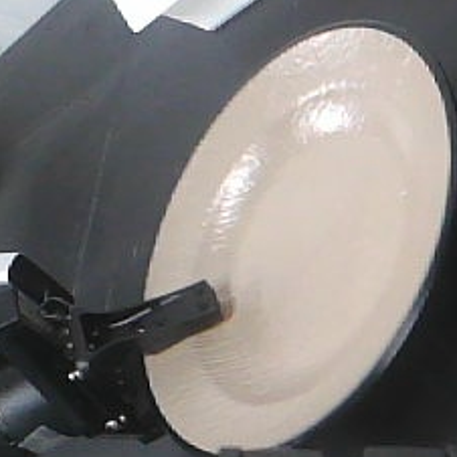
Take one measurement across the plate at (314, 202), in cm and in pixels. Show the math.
Real size ≈ 19.7 cm
Edge pixels: (216, 450), (383, 31)
Apparent size = √((383 − 216)² + (450 − 31)²) = 451 px
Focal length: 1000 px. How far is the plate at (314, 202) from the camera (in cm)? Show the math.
Depth = focal length × real size / apparent size = 1000 × 19.7 / 451 = 43.7 cm
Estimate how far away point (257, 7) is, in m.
0.694
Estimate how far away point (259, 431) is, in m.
0.425
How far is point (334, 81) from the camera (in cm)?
47.3
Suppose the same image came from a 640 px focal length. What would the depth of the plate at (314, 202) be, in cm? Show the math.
Depth = focal length × real size / apparent size = 640 × 19.7 / 451 = 28.0 cm
